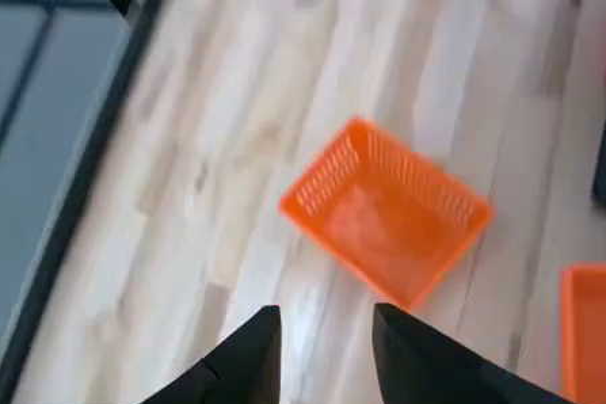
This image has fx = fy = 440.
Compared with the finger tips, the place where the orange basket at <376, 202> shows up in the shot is higher.
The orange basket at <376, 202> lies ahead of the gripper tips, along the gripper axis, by 33.2 cm.
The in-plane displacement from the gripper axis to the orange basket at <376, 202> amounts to 8.0 cm to the right and 5.2 cm down.
